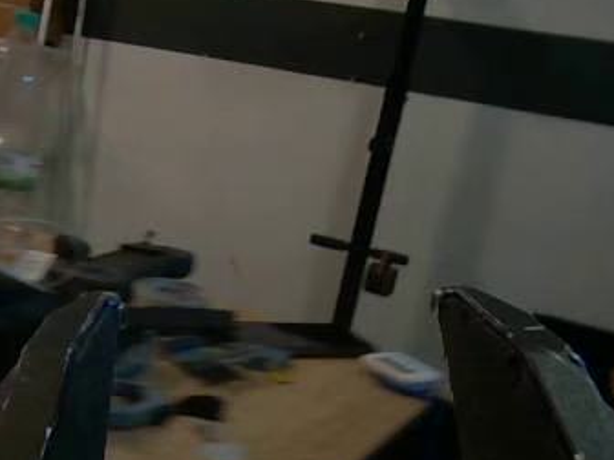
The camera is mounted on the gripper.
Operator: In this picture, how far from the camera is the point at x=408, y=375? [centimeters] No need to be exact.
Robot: 70 cm
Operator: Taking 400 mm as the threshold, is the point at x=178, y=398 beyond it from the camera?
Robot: yep
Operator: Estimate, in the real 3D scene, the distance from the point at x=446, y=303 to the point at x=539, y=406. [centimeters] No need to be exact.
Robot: 3 cm
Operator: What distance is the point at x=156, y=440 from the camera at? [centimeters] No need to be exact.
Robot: 51 cm
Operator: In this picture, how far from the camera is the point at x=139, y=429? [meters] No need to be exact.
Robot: 0.53 m
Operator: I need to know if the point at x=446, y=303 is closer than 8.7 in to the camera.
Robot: yep
